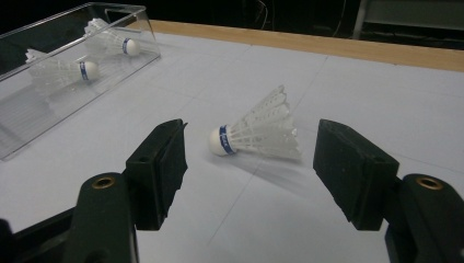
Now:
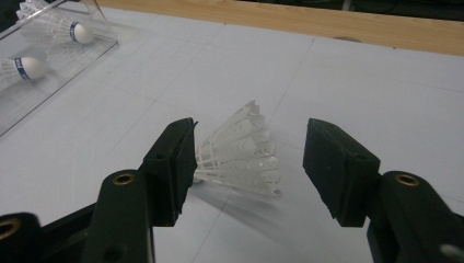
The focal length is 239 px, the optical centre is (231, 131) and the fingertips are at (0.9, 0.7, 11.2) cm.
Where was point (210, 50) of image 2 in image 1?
[240, 63]
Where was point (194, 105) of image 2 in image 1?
[227, 101]
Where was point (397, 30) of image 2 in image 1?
[398, 53]
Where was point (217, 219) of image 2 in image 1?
[250, 181]
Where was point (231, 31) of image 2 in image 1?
[257, 50]
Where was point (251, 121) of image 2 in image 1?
[279, 102]
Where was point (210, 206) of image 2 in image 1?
[243, 171]
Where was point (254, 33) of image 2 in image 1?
[276, 52]
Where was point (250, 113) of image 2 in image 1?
[279, 94]
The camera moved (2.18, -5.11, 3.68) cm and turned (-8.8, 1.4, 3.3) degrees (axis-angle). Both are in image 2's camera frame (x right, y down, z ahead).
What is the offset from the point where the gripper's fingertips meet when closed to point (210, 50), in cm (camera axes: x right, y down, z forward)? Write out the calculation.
In image 1: (240, 63)
Lens distortion: small
Without the rotation = (240, 63) rotated by (8.8, -1.4, -3.3) degrees = (229, 21)
Parallax in y = 21 − 50 = -29 px
Pixels from centre = 21 − 131 = -110 px
Depth = (focal length × move down − pixels from centre × move ahead) / parallax = (239 × (-5.11) − (-110) × 3.68) / (-29) = (-1221.29 − (-404.8)) / (-29) = -816.49 / (-29) = 28.2 cm
Right of the camera = (x − centre x) × depth / focal length = (210 − 231) × 28.2 / 239 = -2.5 cm
Down from the camera = (y − centre y) × depth / focal length = (50 − 131) × 28.2 / 239 = -9.6 cm
From the fingertips = (right, down, depth) − fingertips = (-2.5, -9.6, 28.2) − (0.9, 0.7, 11.2) = (-3.4, -10.3, 17.0) cm
Is that point where the fingertips would close? no
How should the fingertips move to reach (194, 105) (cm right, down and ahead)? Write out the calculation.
In image 1: (227, 101)
Lens distortion: small
Without the rotation = (227, 101) rotated by (8.8, -1.4, -3.3) degrees = (218, 63)
Parallax in y = 63 − 105 = -42 px
Pixels from centre = 63 − 131 = -68 px
Depth = (focal length × move down − pixels from centre × move ahead) / parallax = (239 × (-5.11) − (-68) × 3.68) / (-42) = (-1221.29 − (-250.24)) / (-42) = -971.05 / (-42) = 23.1 cm
Right of the camera = (x − centre x) × depth / focal length = (194 − 231) × 23.1 / 239 = -3.6 cm
Down from the camera = (y − centre y) × depth / focal length = (105 − 131) × 23.1 / 239 = -2.5 cm
From the fingertips = (right, down, depth) − fingertips = (-3.6, -2.5, 23.1) − (0.9, 0.7, 11.2) = (-4.5, -3.2, 11.9) cm
Is that point where the fingertips would close? no
